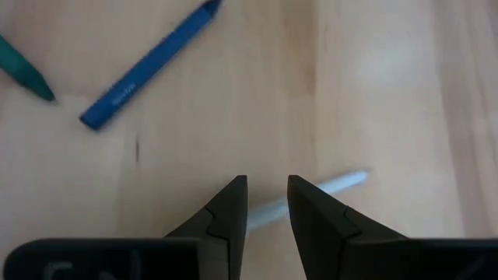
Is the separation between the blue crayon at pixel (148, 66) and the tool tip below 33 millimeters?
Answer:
no
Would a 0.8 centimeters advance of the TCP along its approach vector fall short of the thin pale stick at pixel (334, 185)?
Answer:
yes
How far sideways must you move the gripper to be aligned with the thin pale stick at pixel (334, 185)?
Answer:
right: 36 millimeters
